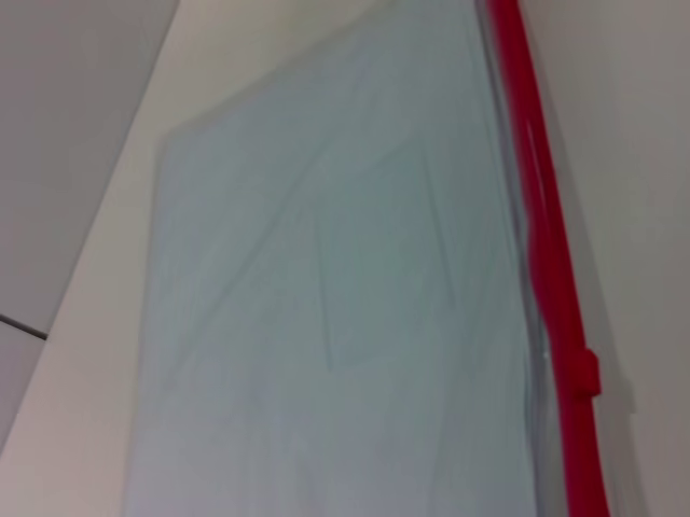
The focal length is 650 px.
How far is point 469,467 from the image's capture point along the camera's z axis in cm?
20.8

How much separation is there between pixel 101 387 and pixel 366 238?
0.167m

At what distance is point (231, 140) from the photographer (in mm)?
391

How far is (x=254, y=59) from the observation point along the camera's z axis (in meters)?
0.421

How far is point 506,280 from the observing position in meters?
0.233

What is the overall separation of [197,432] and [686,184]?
213mm

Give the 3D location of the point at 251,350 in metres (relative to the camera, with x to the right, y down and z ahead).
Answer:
(-0.038, 0.040, 0.293)

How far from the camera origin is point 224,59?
446mm

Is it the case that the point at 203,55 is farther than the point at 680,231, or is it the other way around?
the point at 203,55

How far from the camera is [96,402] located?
34.2cm

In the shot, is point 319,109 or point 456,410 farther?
point 319,109

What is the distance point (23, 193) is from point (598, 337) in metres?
0.341

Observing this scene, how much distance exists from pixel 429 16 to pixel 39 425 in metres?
0.301

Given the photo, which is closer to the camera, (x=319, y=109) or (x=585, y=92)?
(x=585, y=92)

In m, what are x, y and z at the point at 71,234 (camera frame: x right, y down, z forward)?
(-0.172, -0.018, 0.428)

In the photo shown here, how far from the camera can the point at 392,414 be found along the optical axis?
23.3cm

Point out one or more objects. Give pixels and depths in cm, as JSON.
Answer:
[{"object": "slider", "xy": [582, 369], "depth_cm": 19.7}]

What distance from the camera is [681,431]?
0.179 meters
